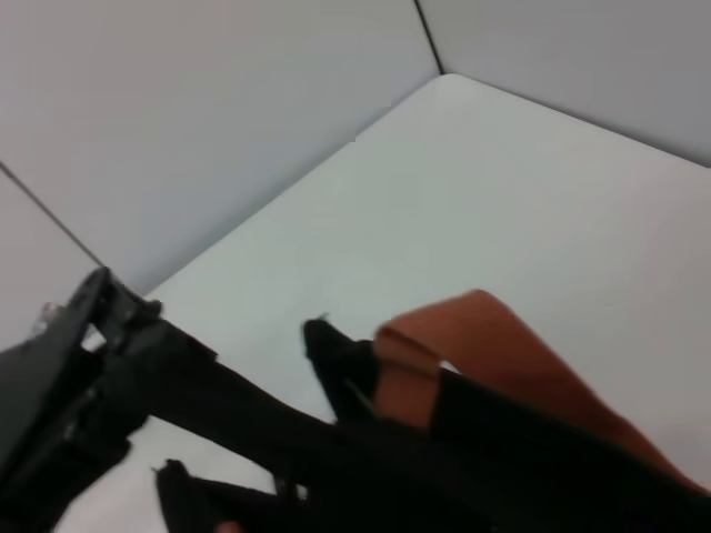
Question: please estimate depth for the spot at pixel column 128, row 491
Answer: Looks like 52.3 cm.

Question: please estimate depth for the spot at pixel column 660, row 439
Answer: Looks like 36.4 cm.

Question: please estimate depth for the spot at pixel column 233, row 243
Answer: Looks like 66.4 cm.

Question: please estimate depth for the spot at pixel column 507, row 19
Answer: Looks like 57.9 cm.

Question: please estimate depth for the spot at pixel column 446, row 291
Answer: Looks like 50.3 cm.

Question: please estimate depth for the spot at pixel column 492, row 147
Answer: Looks like 59.8 cm.

